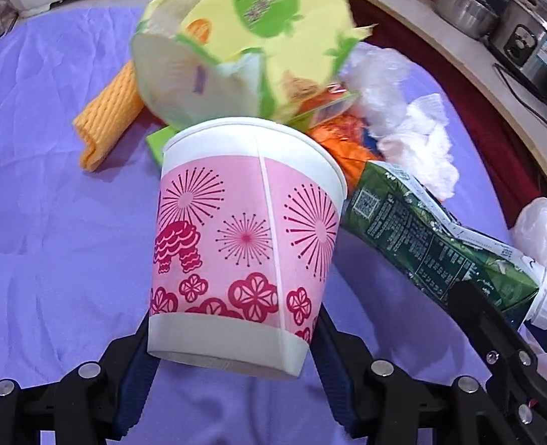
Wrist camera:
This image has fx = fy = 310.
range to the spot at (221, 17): 13.8 cm.
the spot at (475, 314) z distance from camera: 10.6 cm.
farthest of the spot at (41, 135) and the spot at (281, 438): The spot at (41, 135).
